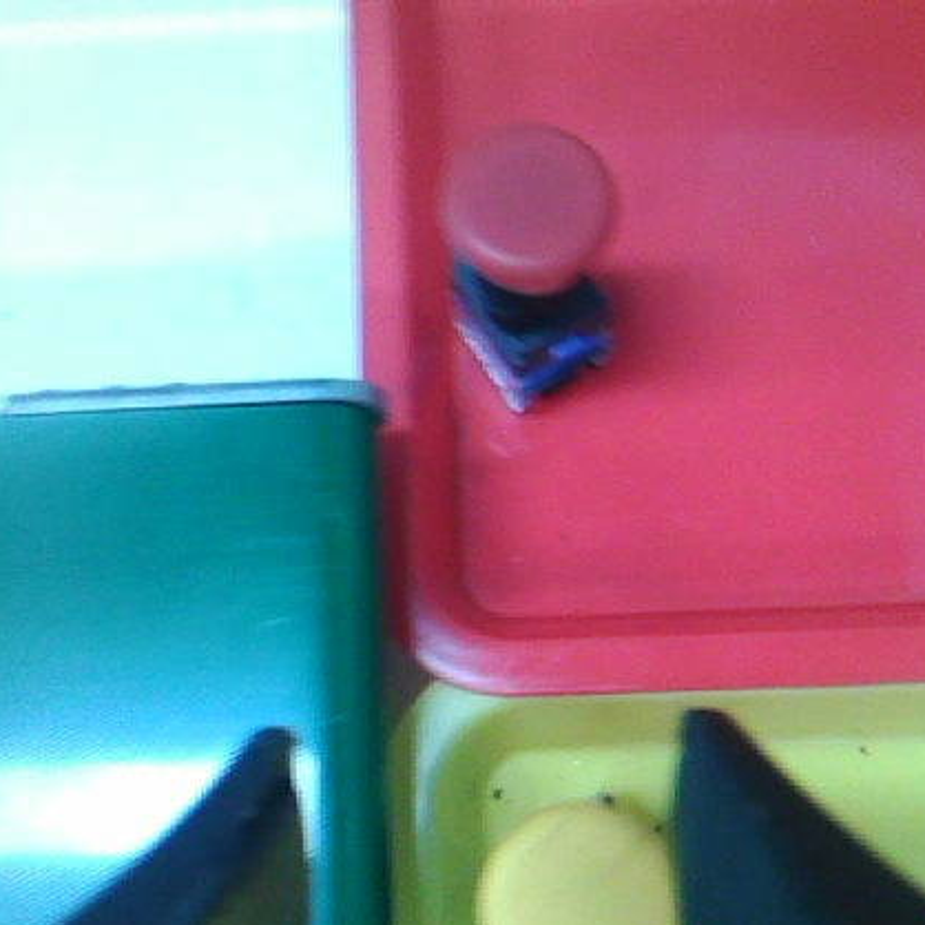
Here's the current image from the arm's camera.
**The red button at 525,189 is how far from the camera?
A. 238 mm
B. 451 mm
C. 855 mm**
A. 238 mm

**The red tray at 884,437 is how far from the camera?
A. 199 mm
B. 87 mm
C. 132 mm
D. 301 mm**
D. 301 mm

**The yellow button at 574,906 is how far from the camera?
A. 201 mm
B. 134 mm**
A. 201 mm

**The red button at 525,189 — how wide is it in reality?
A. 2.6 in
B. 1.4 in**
B. 1.4 in

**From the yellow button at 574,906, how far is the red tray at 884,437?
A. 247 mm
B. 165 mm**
B. 165 mm

